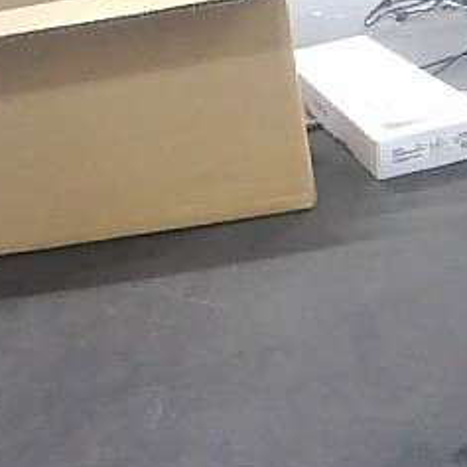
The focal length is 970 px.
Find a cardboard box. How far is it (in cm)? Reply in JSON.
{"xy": [138, 111], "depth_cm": 97.4}
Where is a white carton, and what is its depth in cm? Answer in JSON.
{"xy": [400, 121], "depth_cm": 110.4}
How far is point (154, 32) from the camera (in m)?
0.938
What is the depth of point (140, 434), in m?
0.682
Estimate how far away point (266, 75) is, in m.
0.961
